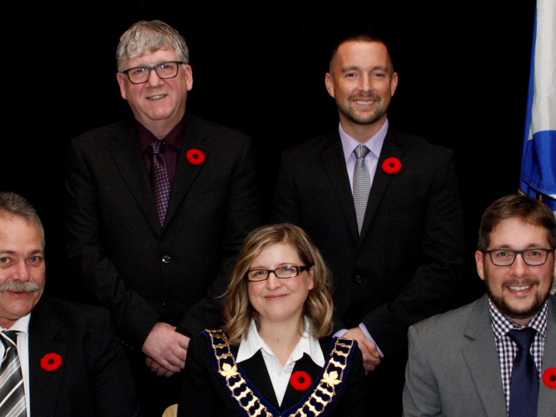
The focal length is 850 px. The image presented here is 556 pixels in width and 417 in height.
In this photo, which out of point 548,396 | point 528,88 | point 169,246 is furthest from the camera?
point 528,88

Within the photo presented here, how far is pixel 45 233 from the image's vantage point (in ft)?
12.6

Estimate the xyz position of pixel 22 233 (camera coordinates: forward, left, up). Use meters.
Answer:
(2.51, 0.76, -0.07)

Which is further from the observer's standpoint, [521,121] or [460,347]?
[521,121]

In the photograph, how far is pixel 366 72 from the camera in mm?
3086

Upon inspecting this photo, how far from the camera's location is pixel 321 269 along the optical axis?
267cm

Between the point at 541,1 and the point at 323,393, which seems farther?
the point at 541,1

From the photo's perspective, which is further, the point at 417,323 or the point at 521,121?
the point at 521,121

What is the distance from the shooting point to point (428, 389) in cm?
252

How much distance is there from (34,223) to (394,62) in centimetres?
193

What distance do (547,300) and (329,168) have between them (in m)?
0.91

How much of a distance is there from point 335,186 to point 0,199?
118 centimetres

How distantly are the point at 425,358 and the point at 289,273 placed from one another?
47 centimetres

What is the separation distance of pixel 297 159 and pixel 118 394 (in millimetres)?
1107

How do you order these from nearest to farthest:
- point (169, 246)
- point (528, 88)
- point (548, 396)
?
point (548, 396)
point (169, 246)
point (528, 88)

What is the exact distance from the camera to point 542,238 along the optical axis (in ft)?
8.25

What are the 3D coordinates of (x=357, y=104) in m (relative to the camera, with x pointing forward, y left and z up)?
(3.10, -0.29, 0.38)

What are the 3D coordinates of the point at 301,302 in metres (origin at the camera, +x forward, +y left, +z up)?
(2.57, -0.07, -0.28)

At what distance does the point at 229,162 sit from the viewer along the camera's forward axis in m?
3.08

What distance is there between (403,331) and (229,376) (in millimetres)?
726

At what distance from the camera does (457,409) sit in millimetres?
2471

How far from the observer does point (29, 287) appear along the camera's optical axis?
2.47m

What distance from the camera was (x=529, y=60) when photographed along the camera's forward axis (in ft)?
12.7
